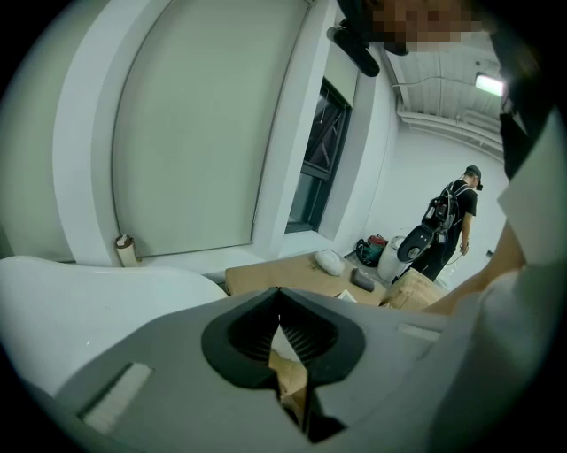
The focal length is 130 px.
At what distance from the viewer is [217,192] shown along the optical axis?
67.5cm

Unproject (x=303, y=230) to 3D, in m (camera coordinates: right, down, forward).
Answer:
(0.251, 0.076, 1.513)

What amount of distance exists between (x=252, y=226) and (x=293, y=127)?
65.5cm

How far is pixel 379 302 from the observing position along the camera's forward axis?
53.0 cm

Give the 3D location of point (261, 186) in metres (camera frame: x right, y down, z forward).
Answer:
(-0.124, -0.237, 0.812)

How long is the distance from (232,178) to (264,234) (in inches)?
15.30

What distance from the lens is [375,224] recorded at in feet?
7.321

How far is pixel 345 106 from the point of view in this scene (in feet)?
3.363

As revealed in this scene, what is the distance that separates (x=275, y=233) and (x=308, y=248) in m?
0.504

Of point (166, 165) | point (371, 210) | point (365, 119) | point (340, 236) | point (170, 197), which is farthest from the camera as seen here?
point (371, 210)

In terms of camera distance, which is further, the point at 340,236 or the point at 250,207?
the point at 340,236

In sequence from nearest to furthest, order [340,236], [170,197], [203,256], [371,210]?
[170,197] → [203,256] → [340,236] → [371,210]

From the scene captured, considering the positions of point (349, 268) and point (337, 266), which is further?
point (349, 268)

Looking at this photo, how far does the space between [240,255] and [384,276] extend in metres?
2.213

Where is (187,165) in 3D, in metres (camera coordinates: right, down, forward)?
(-0.448, -0.277, 0.526)

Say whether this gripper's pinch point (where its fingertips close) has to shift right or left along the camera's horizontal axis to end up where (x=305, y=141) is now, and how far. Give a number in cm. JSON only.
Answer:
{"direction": "right", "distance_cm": 11.7}

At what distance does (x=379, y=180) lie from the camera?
1635mm

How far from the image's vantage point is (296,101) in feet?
1.790

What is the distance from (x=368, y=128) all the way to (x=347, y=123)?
24.0cm

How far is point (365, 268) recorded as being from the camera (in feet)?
6.361

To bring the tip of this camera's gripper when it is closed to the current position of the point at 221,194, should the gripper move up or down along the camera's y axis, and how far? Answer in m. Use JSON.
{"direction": "up", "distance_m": 0.219}

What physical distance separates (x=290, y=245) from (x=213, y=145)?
35.83 inches

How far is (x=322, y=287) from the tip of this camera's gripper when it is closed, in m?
0.559

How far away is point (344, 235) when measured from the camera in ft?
5.146

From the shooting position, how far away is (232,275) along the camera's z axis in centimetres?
50.3

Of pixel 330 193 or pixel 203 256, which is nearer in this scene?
pixel 203 256

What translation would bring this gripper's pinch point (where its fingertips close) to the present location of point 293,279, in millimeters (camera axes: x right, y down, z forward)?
(48, 203, 476)
